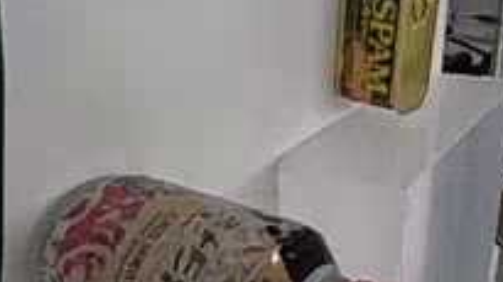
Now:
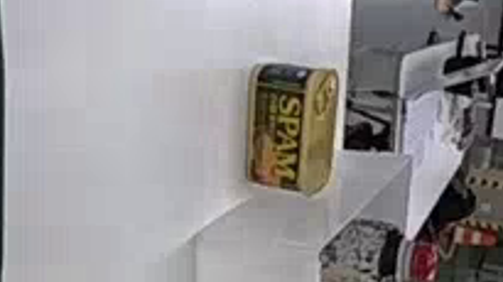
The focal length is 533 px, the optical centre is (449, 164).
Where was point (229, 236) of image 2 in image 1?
[313, 157]
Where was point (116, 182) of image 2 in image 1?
[183, 85]
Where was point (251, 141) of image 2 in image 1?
[341, 50]
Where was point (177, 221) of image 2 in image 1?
[257, 137]
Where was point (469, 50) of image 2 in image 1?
out of view
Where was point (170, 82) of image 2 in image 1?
out of view
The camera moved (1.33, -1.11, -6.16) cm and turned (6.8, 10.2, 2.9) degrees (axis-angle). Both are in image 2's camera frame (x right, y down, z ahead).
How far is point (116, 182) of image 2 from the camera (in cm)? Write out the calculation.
Same point in image 1: (183, 85)
Lens distortion: small
Without the rotation = (183, 85) rotated by (-6.8, -10.2, -2.9) degrees = (52, 161)
Shift in x = 52 - 116 = -64 px
Pixels from centre = 52 - 449 = -397 px
Depth = (focal length * move right - pixels from centre * move ahead) / shift = (533 * 1.33 - (-397) * (-6.16)) / (-64) = (708.89 - 2445.52) / (-64) = -1736.63 / (-64) = 27.1 cm
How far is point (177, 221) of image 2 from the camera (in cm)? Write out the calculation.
Same point in image 1: (257, 137)
Lens distortion: small
Without the rotation = (257, 137) rotated by (-6.8, -10.2, -2.9) degrees = (141, 214)
Shift in x = 141 - 177 = -36 px
Pixels from centre = 141 - 449 = -308 px
Depth = (focal length * move right - pixels from centre * move ahead) / shift = (533 * 1.33 - (-308) * (-6.16)) / (-36) = (708.89 - 1897.28) / (-36) = -1188.39 / (-36) = 33.0 cm
